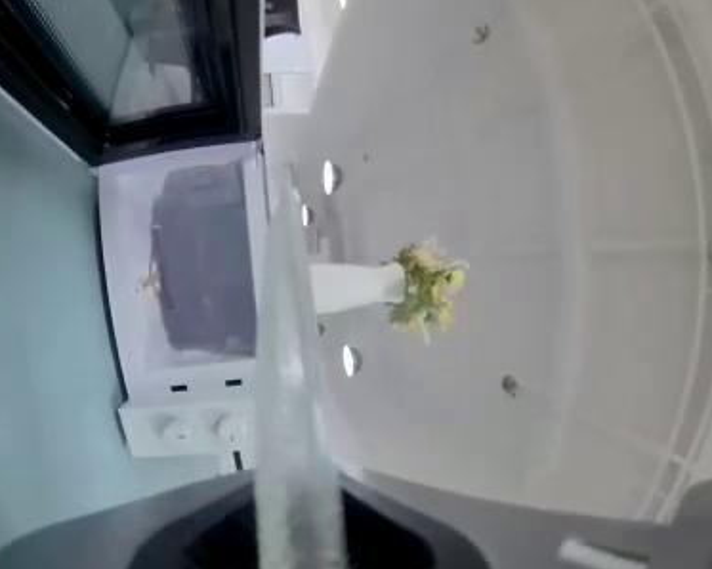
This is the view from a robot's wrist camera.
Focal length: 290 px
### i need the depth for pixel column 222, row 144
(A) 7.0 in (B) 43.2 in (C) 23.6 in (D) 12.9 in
(D)

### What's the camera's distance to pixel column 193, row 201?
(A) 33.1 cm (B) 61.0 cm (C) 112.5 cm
(A)

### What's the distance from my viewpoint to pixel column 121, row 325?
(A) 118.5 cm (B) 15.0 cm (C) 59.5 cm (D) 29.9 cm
(D)

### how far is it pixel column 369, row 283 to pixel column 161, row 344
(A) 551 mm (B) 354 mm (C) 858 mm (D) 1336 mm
(B)

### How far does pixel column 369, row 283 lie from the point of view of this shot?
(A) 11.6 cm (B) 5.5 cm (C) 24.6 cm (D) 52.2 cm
(D)

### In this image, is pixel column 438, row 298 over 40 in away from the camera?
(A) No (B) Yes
(A)

